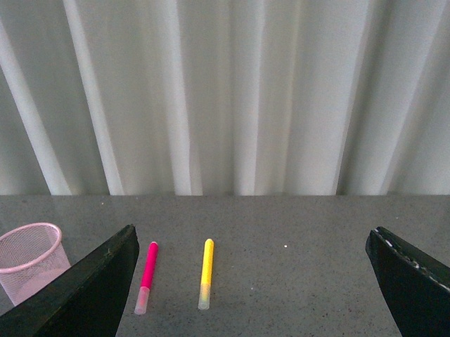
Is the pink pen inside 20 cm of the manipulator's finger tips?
no
